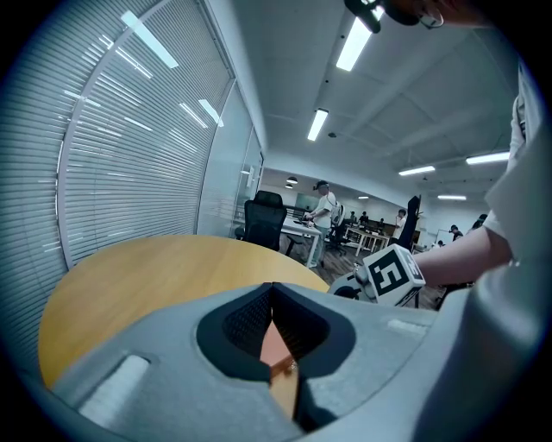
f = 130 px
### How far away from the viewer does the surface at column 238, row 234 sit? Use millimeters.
1138 millimeters, roughly.

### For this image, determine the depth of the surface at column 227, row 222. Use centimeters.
Depth: 214.0 centimeters.

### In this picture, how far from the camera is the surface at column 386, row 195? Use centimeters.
The depth is 435.5 centimeters.

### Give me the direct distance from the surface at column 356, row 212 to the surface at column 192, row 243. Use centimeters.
Somewhere around 635.7 centimeters.

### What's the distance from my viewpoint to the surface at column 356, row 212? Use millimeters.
Around 5382 millimeters.

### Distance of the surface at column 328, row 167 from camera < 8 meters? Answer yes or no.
Yes.

